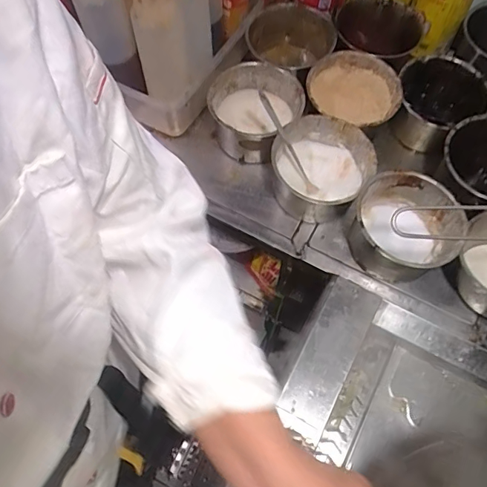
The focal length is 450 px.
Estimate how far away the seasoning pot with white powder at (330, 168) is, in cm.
70.3
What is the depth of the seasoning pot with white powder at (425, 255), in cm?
66.3
